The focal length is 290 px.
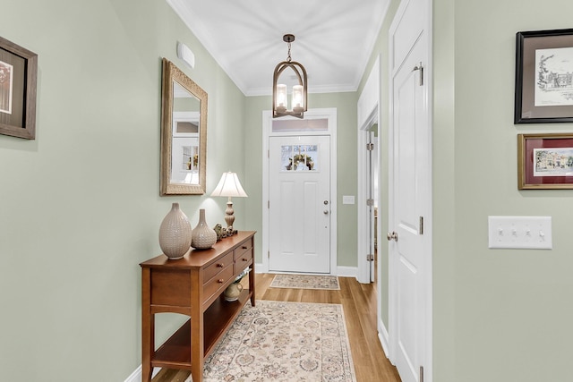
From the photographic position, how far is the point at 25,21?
3.69 ft

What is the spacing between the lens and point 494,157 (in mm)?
1124

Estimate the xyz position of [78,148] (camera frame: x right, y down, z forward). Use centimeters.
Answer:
(-98, -20, 137)

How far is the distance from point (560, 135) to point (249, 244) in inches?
96.8

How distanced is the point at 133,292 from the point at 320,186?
282cm

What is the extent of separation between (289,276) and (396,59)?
3022 mm

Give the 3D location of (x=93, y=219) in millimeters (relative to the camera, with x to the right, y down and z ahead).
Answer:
(-974, 145, 1464)

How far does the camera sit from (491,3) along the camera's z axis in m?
1.12

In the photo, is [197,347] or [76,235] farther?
[197,347]

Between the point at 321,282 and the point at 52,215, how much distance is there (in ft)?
10.3

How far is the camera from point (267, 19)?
2500mm

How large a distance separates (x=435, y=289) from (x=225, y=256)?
4.75 feet

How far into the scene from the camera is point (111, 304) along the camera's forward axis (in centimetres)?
158

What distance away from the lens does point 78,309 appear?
137 cm

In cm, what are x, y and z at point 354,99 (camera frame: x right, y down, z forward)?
(94, -127, 404)

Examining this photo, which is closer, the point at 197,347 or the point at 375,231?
the point at 197,347

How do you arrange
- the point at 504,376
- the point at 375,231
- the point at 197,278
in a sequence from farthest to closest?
the point at 375,231
the point at 197,278
the point at 504,376

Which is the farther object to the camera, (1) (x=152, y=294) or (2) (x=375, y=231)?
(2) (x=375, y=231)

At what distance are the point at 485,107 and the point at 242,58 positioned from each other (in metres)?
2.75

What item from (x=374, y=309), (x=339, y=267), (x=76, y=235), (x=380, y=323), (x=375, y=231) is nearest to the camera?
(x=76, y=235)

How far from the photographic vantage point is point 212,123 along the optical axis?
3.05 metres

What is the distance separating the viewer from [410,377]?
5.41ft

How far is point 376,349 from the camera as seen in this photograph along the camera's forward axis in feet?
7.27
